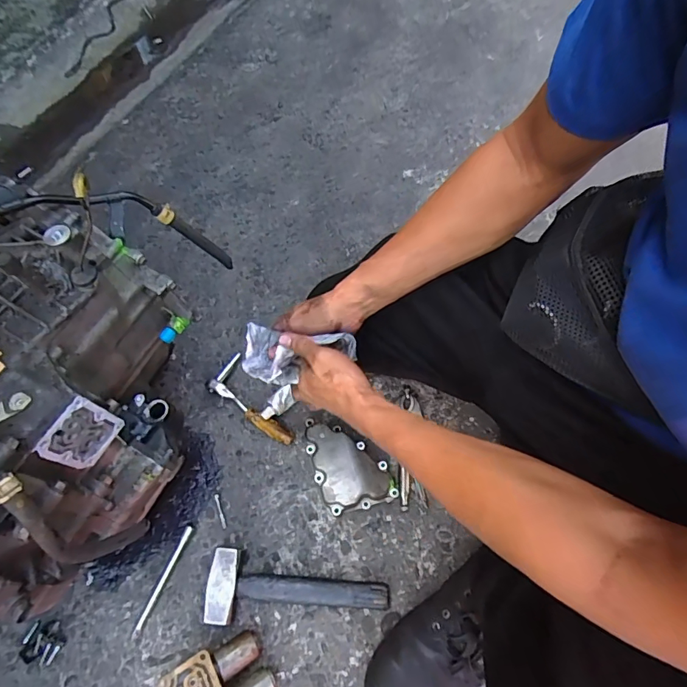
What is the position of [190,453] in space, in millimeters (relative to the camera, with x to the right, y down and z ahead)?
(-247, 178, 719)

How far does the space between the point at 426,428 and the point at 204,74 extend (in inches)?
43.36

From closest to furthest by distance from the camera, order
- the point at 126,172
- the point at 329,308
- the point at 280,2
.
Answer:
the point at 329,308, the point at 126,172, the point at 280,2

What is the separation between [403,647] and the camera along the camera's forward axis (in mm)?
554

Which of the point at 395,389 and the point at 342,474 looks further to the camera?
the point at 395,389

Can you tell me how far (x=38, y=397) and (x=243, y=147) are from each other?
757 mm

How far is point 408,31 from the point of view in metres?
1.152

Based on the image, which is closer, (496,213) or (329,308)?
(496,213)

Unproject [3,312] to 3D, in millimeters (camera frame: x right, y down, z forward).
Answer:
(-354, -33, 459)

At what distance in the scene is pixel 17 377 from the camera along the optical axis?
0.431m

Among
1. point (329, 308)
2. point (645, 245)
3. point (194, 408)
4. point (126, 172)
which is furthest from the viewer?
point (126, 172)

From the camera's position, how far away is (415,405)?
73.1 cm

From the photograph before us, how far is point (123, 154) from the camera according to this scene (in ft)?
3.261

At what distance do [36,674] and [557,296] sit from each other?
2.600 ft

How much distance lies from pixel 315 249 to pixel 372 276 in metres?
0.381

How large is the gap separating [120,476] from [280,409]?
0.828 ft

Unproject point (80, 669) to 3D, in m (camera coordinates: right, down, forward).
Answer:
(-0.351, 0.435, 0.602)

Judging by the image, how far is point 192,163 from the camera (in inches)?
38.38

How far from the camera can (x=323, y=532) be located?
667 millimetres

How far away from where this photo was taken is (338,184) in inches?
37.29

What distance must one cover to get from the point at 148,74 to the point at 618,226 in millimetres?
1291

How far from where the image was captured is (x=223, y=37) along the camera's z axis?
3.823 feet

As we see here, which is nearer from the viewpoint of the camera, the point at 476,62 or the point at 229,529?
the point at 229,529
